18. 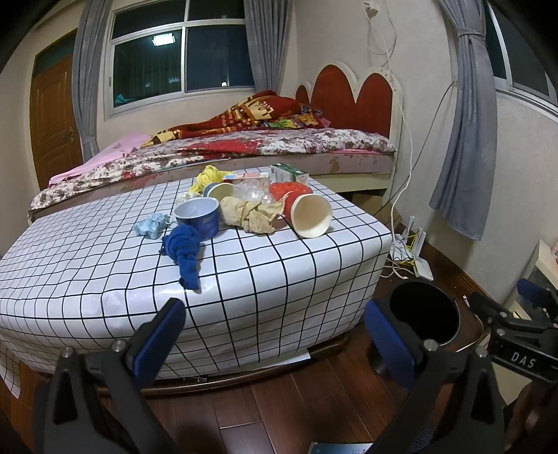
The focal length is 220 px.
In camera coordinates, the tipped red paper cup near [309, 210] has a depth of 32.0 cm.
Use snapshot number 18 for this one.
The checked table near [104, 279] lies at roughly 25.4 cm from the camera.
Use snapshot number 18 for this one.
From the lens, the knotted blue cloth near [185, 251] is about 26.9 cm away.
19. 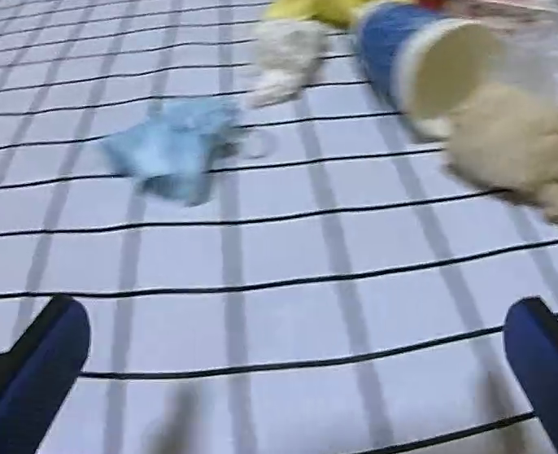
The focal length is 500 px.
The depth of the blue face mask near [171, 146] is 22.9 cm.
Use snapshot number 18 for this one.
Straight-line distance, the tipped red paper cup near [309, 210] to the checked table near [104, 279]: 34.1 cm.
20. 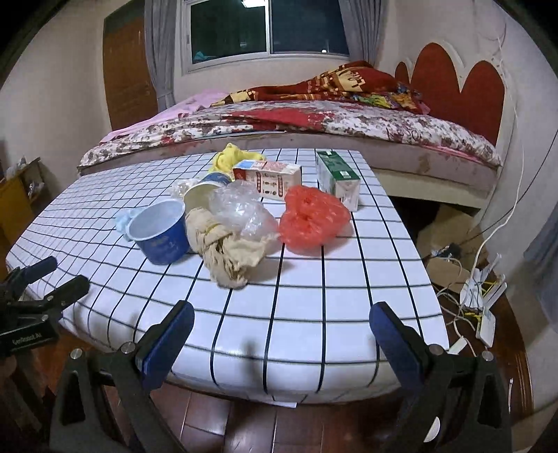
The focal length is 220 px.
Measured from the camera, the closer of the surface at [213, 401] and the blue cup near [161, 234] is the blue cup near [161, 234].
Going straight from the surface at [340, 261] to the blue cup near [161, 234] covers 19.8 cm.
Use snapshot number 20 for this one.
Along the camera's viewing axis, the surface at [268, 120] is 56.2 cm out.
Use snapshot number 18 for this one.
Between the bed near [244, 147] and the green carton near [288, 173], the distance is 37.7 cm.
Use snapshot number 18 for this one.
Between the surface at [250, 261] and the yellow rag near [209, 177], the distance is 31.5 cm.
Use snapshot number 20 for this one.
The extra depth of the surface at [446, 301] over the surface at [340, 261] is 38.2 cm.
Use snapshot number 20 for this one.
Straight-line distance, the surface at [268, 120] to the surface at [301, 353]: 60.6 cm.
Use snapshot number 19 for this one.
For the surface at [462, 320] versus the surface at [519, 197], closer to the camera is the surface at [462, 320].
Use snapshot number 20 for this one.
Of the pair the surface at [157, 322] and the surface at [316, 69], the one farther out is the surface at [316, 69].
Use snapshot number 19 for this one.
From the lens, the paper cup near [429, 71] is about 23.0 cm away.
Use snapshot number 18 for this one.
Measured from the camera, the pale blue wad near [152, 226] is 35.6 cm away.
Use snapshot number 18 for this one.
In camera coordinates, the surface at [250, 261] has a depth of 29.4 cm.
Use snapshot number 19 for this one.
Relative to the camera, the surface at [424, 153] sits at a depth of 25.8 cm.
